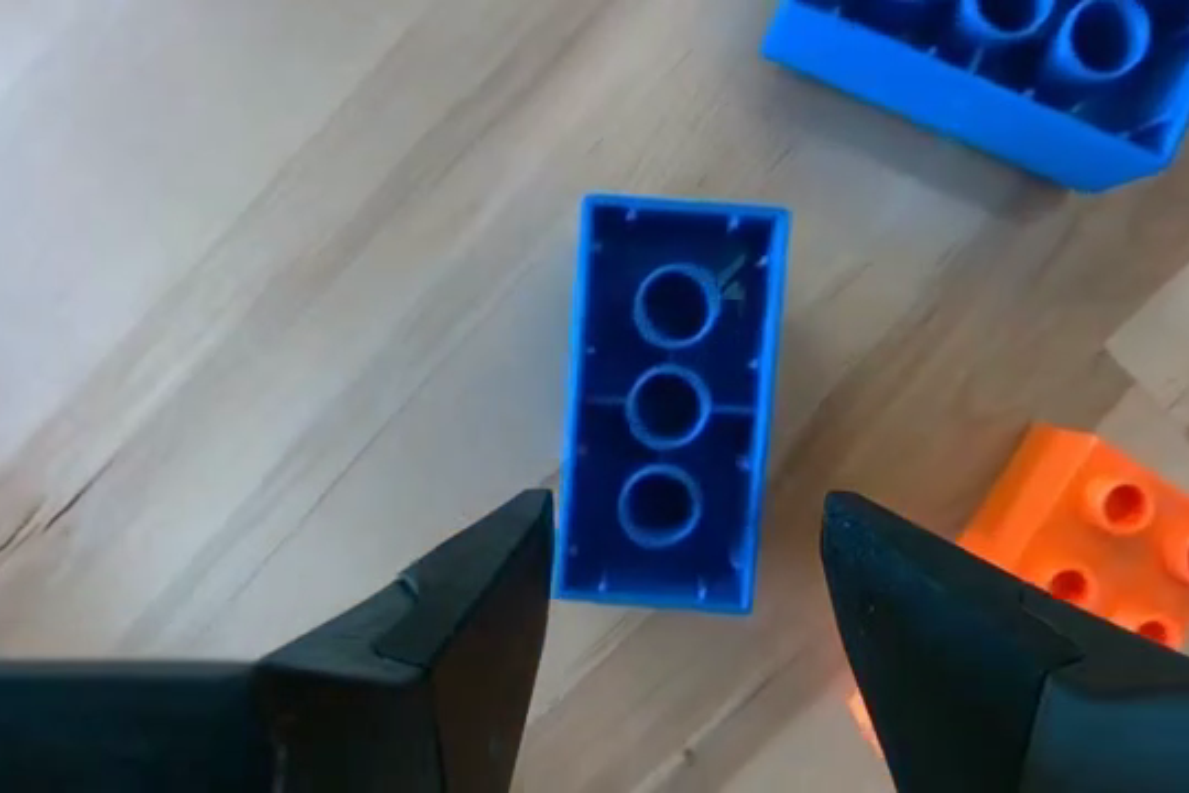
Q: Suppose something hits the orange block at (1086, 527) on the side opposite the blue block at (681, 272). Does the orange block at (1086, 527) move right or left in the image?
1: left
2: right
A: 1
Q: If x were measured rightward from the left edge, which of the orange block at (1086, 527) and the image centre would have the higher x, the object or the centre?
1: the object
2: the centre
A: 1
